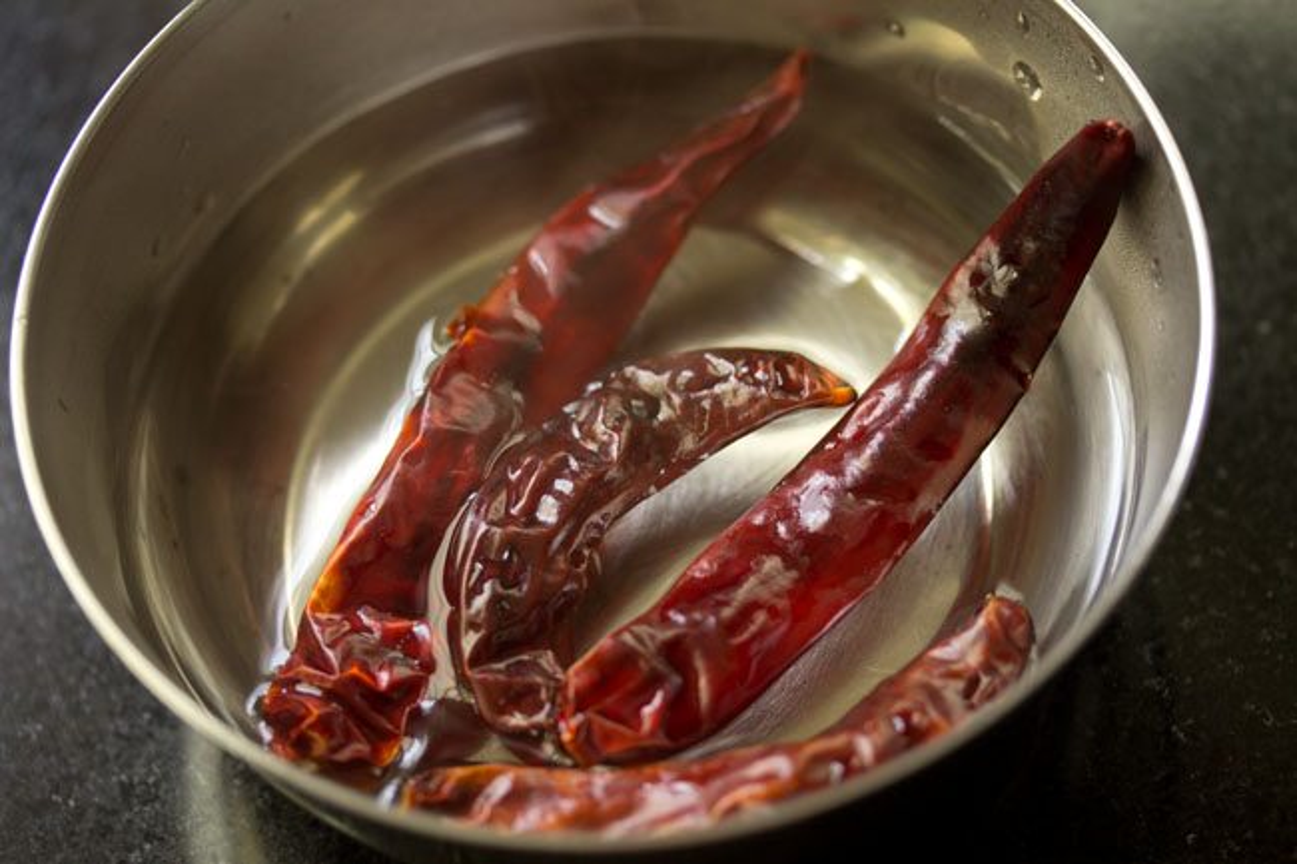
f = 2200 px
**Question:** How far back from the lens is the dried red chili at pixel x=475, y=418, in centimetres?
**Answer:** 21.4 centimetres

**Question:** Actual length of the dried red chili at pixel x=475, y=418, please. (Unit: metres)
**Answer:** 0.085 metres

